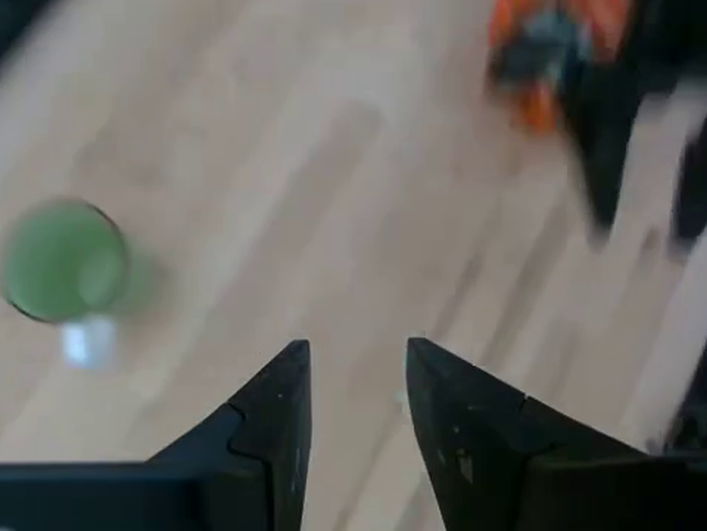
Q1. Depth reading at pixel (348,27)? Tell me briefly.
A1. From where the picture was taken, pixel (348,27) is about 50.2 cm away.

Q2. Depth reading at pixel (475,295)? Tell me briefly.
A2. From where the picture was taken, pixel (475,295) is about 46.1 cm away.

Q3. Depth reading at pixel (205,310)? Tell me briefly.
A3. From where the picture was taken, pixel (205,310) is about 42.2 cm away.

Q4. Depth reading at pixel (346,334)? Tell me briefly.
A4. From where the picture was taken, pixel (346,334) is about 43.6 cm away.

